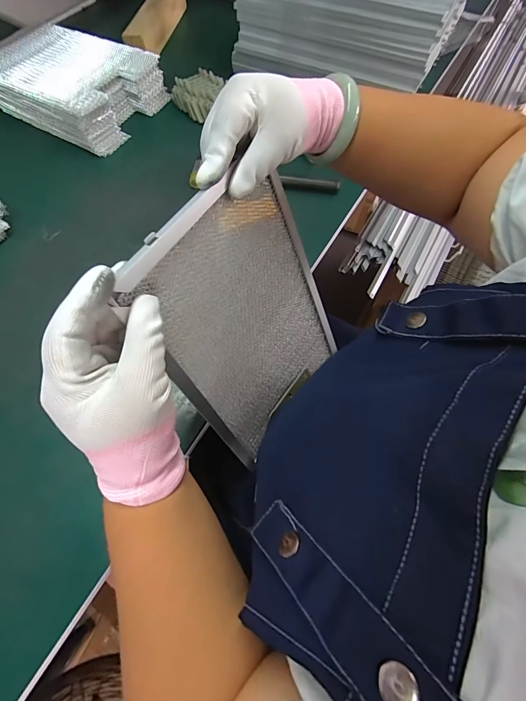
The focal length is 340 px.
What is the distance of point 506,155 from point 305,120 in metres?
0.171

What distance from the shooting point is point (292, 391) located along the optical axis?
1.550ft

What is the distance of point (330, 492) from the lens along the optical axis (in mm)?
229

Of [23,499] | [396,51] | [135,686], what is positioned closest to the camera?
[135,686]

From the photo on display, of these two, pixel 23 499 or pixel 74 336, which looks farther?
pixel 23 499

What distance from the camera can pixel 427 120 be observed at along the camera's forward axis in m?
0.282

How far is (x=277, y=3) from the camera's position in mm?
467

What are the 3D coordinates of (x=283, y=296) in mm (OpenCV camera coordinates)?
(20, -66, 385)

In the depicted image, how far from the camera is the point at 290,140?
243mm

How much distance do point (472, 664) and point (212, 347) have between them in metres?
0.228

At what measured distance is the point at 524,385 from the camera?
19.1 centimetres

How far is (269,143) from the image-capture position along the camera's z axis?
238mm

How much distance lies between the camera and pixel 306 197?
52.8 centimetres

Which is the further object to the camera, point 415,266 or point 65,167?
point 415,266

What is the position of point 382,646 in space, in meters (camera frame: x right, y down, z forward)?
(0.046, 0.118, 0.169)

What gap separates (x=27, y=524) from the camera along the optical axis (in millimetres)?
383

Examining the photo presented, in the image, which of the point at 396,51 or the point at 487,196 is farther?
the point at 396,51

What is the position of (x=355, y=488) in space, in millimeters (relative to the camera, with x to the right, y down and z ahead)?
(51, 75, 220)

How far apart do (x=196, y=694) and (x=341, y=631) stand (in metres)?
0.116

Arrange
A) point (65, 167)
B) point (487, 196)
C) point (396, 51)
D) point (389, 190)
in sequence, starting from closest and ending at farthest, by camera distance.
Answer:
point (487, 196)
point (389, 190)
point (396, 51)
point (65, 167)

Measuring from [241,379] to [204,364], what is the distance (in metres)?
0.077

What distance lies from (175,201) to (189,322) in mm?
310

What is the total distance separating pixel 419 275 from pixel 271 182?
1.457 feet
